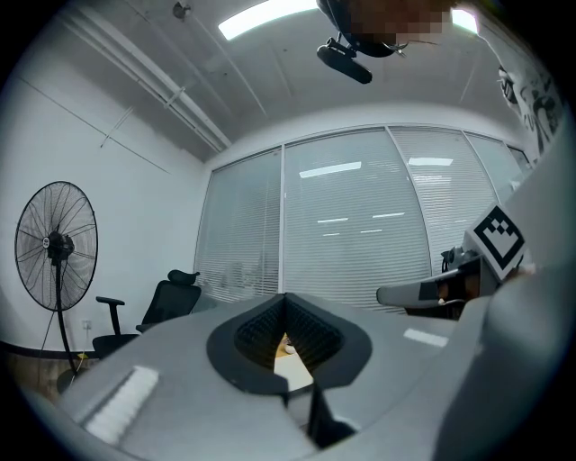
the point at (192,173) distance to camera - 1618 millimetres
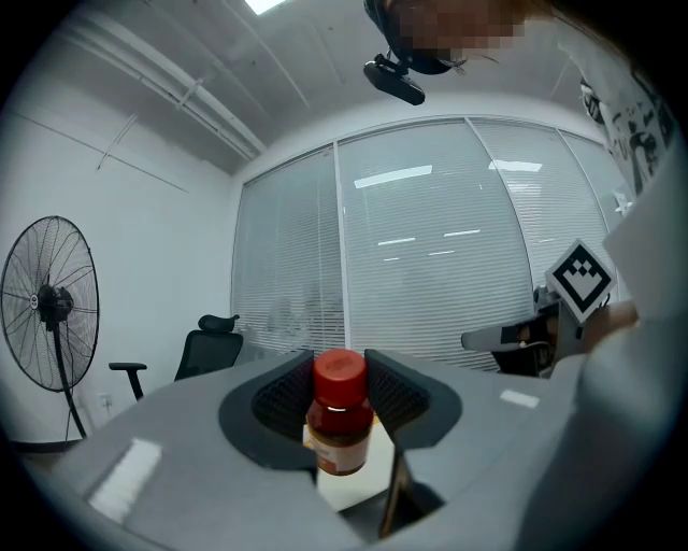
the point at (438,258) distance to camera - 817 millimetres
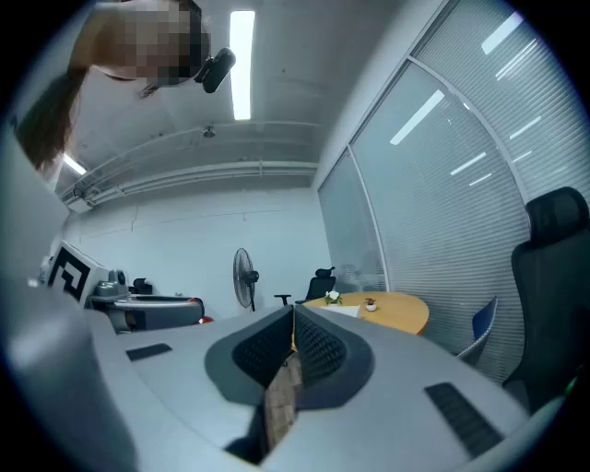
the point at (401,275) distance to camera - 981 millimetres
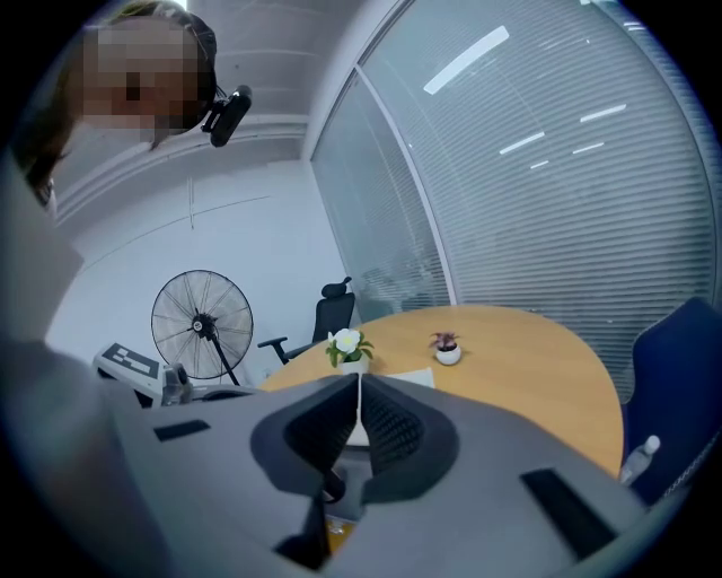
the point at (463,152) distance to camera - 516 millimetres
